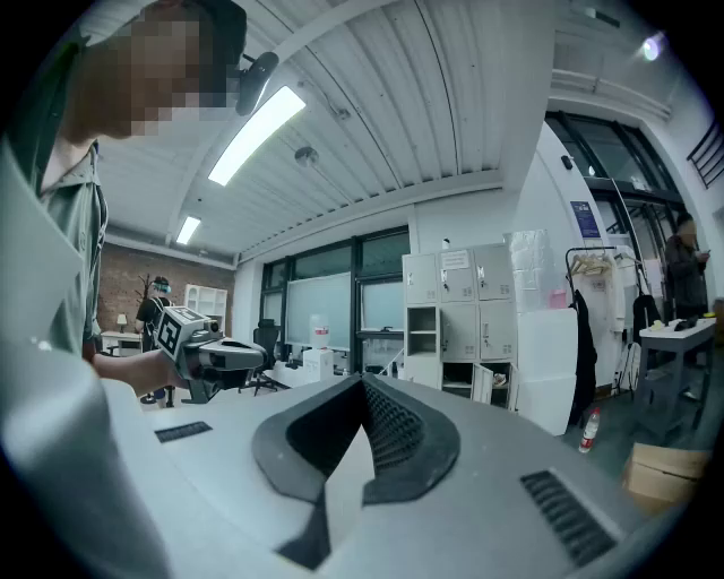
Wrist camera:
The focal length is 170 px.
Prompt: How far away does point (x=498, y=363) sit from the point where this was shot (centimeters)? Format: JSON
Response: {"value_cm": 112.4}

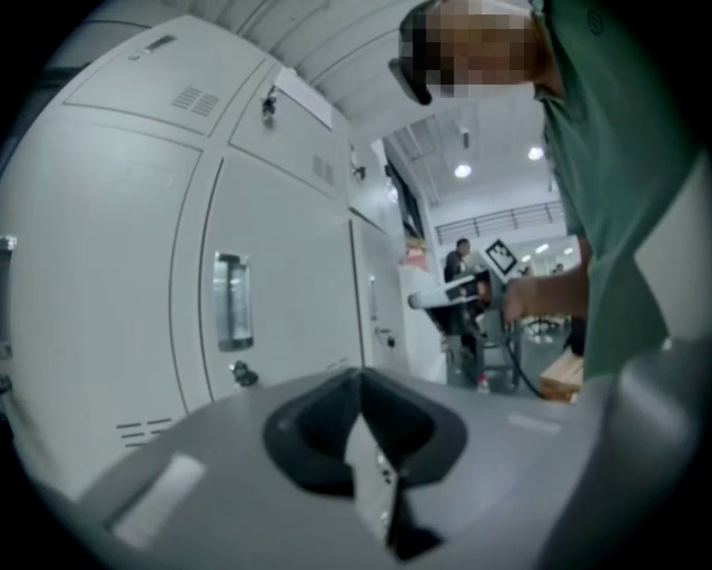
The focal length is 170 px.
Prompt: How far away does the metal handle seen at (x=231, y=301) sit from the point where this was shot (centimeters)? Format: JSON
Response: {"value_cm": 19.8}

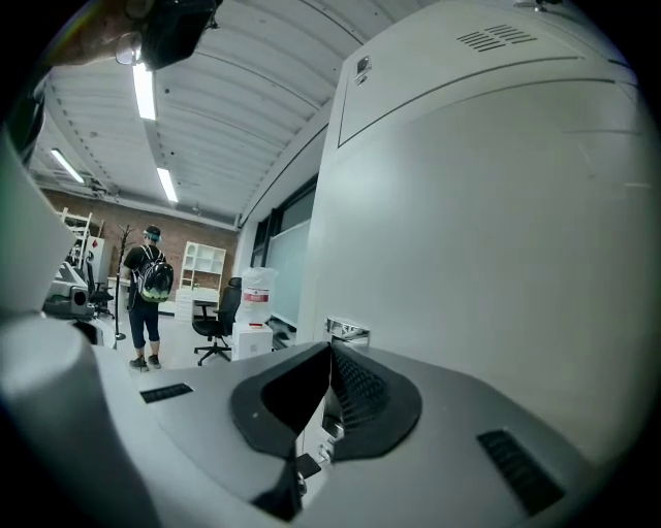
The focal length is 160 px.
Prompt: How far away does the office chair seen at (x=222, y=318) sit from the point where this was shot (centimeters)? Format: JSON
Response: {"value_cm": 182.9}

